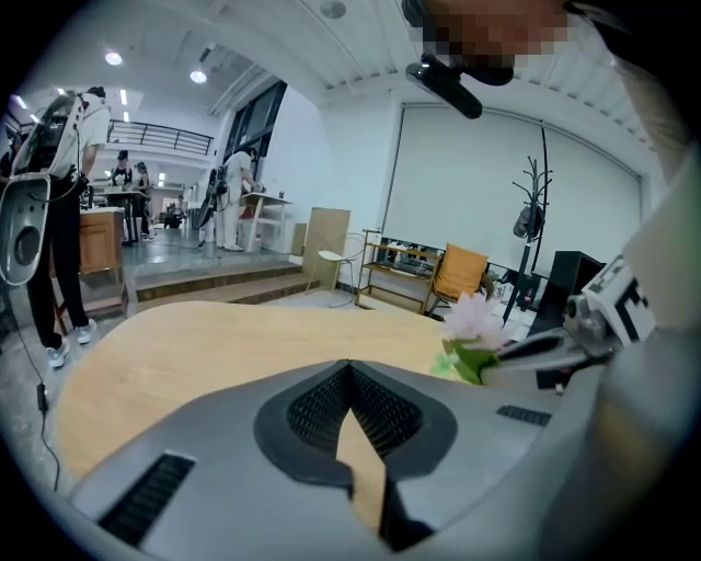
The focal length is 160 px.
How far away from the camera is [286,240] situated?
91.80 inches

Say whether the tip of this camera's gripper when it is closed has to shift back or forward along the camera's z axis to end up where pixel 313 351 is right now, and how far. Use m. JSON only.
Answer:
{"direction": "forward", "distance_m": 0.225}

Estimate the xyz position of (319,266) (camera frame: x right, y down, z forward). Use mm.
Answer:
(-382, -201, 2146)

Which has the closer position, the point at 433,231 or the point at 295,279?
the point at 433,231

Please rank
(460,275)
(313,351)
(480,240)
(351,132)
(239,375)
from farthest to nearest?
(351,132)
(480,240)
(460,275)
(313,351)
(239,375)

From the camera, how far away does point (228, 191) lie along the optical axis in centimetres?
171.3

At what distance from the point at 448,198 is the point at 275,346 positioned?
6.605 ft

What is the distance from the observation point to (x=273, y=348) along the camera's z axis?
31.3 cm

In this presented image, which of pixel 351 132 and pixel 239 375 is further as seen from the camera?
pixel 351 132

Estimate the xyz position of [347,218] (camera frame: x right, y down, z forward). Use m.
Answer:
(-0.008, -0.769, 1.927)

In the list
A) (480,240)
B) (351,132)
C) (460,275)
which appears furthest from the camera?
(351,132)

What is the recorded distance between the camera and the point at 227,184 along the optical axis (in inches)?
66.33

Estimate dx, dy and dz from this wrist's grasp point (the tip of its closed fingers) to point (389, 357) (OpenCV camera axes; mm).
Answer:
(85, 119, 241)

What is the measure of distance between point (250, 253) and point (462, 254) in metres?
2.39

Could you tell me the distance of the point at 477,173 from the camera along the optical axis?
4.316ft

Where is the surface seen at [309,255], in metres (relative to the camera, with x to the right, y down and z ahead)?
(-0.537, -0.362, 2.231)

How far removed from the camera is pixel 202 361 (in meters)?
0.23

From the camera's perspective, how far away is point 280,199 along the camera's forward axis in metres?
1.91

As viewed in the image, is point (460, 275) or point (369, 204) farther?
point (369, 204)

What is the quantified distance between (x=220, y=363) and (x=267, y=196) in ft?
6.68

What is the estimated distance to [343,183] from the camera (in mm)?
1889

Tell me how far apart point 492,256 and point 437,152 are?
4.282ft

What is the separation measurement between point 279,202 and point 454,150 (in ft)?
7.39

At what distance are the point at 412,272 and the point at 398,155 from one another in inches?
57.17

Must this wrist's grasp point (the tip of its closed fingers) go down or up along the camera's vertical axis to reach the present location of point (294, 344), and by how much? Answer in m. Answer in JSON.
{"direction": "down", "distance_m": 0.084}

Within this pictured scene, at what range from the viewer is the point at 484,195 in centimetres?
132.5

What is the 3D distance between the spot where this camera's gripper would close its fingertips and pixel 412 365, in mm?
292
